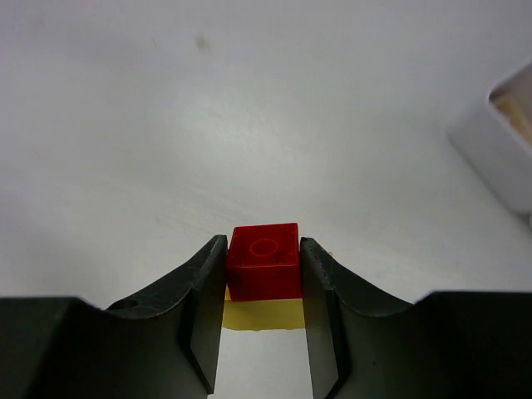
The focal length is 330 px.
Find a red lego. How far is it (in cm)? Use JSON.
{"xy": [263, 257], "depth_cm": 13.8}
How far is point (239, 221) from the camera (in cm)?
29.9
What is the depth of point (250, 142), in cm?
30.6
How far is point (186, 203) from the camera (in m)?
0.309
